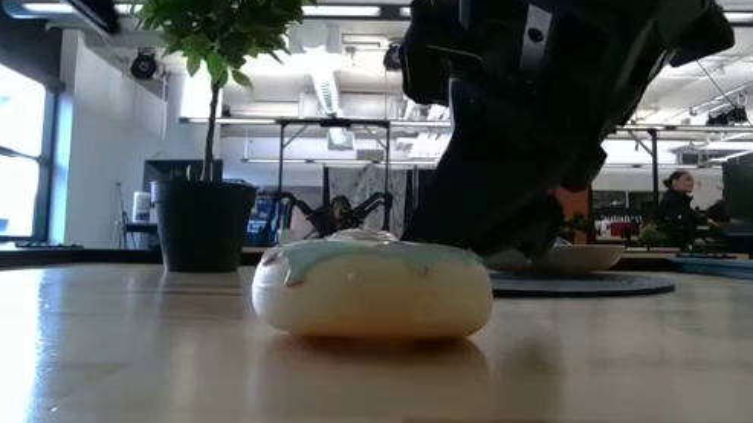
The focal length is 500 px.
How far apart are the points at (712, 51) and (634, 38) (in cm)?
15.6
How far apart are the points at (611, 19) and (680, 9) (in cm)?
12.6
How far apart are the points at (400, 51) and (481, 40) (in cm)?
4.0
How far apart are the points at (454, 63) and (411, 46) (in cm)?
2.3
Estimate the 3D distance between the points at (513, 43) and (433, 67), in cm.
4.5
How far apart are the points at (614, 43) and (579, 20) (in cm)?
1.2
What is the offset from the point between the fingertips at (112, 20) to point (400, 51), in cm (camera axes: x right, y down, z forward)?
17.2, 3.3, -5.0
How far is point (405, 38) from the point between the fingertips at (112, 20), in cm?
18.4
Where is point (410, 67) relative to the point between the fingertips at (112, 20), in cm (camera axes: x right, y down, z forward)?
17.7, 3.8, -3.8
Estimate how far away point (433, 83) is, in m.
0.268
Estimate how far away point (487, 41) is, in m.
0.235
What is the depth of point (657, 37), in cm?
22.8
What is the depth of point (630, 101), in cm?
23.0
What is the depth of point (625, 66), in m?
0.165
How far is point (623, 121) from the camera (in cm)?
25.3
